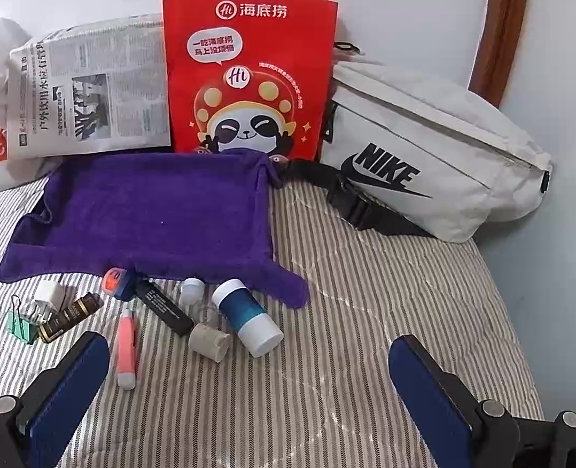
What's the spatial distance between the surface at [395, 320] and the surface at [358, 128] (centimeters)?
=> 26.4 cm
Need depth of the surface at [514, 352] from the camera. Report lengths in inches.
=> 12.8 in
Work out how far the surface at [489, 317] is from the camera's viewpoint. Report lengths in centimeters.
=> 36.1 cm
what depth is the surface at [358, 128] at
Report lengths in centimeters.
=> 44.2 cm
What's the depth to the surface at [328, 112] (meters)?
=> 0.467 m
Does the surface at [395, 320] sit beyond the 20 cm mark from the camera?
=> Yes
